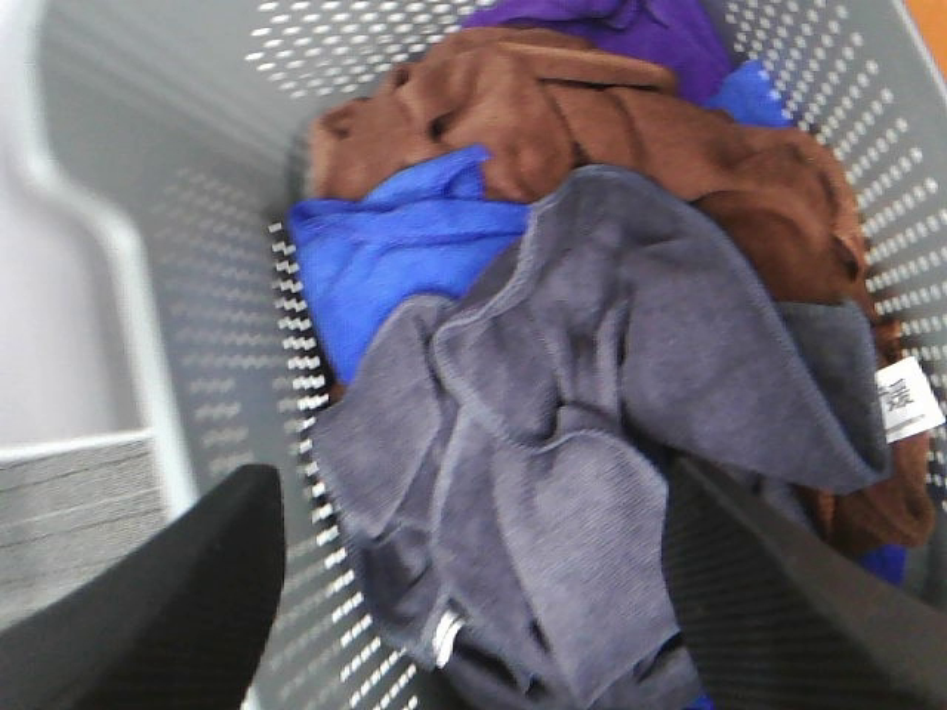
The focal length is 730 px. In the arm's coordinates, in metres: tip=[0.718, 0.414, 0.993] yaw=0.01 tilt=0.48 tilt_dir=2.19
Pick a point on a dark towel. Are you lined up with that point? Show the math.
Dark towel: at (594, 443)
Where the gripper would land: (588, 416)
Offset right in the image ≈ 0.003 m
Offset up in the image ≈ -0.010 m
Image right, in the arm's axes = (cos(yaw), sin(yaw)) = (cos(0.01), sin(0.01)) = (1.000, 0.010)
Image up, in the arm's axes = (-sin(yaw), cos(yaw)) = (-0.010, 1.000)
Move = offset right × image right + offset up × image up = 0.003 × (1.000, 0.010) + (-0.010) × (-0.010, 1.000) = (0.003, -0.010) m
Target = tip + move = (0.718, 0.414) + (0.003, -0.010) = (0.721, 0.404) m
Length of the move = √(0.003² + (-0.010)²) = 0.010 m
Lined up (within 0.02 m)? 0.010 < 0.02, so yes
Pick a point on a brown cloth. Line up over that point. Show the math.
Brown cloth: at (594, 119)
Where the gripper would land: (588, 416)
Offset right in the image ≈ -0.003 m
Offset up in the image ≈ 0.128 m
Image right, in the arm's axes = (cos(yaw), sin(yaw)) = (cos(0.01), sin(0.01)) = (1.000, 0.010)
Image up, in the arm's axes = (-sin(yaw), cos(yaw)) = (-0.010, 1.000)
Move = offset right × image right + offset up × image up = -0.003 × (1.000, 0.010) + 0.128 × (-0.010, 1.000) = (-0.004, 0.128) m
Target = tip + move = (0.718, 0.414) + (-0.004, 0.128) = (0.714, 0.542) m
Length of the move = √((-0.004)² + 0.128²) = 0.128 m
Lined up to begin with (within 0.02 m)? 0.128 ≥ 0.02, so no
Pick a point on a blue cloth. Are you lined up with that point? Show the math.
Blue cloth: at (398, 252)
Where the gripper would land: (588, 416)
Offset right in the image ≈ -0.088 m
Offset up in the image ≈ 0.069 m
Image right, in the arm's axes = (cos(yaw), sin(yaw)) = (cos(0.01), sin(0.01)) = (1.000, 0.010)
Image up, in the arm's axes = (-sin(yaw), cos(yaw)) = (-0.010, 1.000)
Move = offset right × image right + offset up × image up = -0.088 × (1.000, 0.010) + 0.069 × (-0.010, 1.000) = (-0.089, 0.068) m
Target = tip + move = (0.718, 0.414) + (-0.089, 0.068) = (0.629, 0.482) m
Length of the move = √((-0.089)² + 0.068²) = 0.112 m
Lined up (within 0.02 m)? 0.112 ≥ 0.02, so no
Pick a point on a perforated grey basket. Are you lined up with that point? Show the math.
Perforated grey basket: at (193, 224)
Where the gripper would land: (588, 416)
Offset right in the image ≈ -0.163 m
Offset up in the image ≈ 0.077 m
Image right, in the arm's axes = (cos(yaw), sin(yaw)) = (cos(0.01), sin(0.01)) = (1.000, 0.010)
Image up, in the arm's axes = (-sin(yaw), cos(yaw)) = (-0.010, 1.000)
Move = offset right × image right + offset up × image up = -0.163 × (1.000, 0.010) + 0.077 × (-0.010, 1.000) = (-0.164, 0.075) m
Target = tip + move = (0.718, 0.414) + (-0.164, 0.075) = (0.554, 0.489) m
Length of the move = √((-0.164)² + 0.075²) = 0.180 m
Lined up (within 0.02 m)? 0.180 ≥ 0.02, so no
